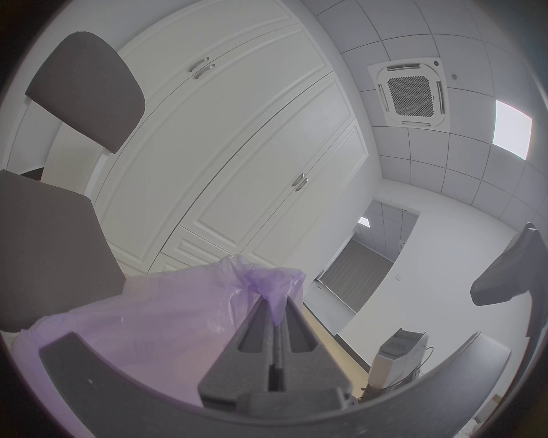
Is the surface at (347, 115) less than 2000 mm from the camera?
yes

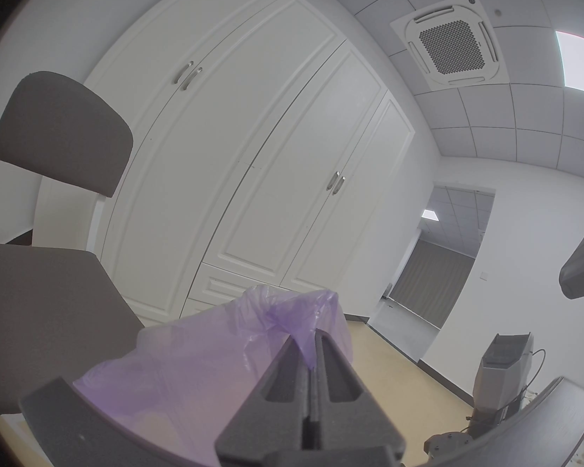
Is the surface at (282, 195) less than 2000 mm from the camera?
yes

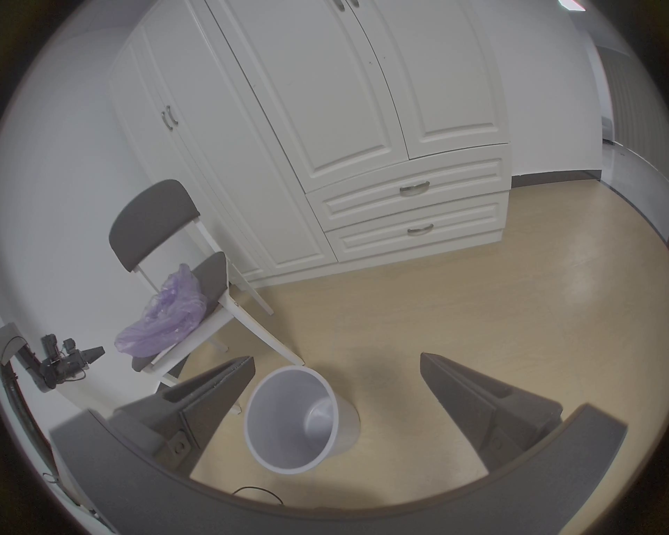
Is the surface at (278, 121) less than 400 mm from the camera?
no

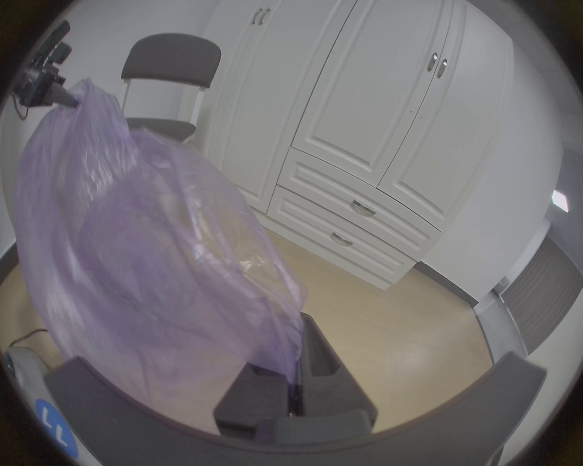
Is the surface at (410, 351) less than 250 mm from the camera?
no

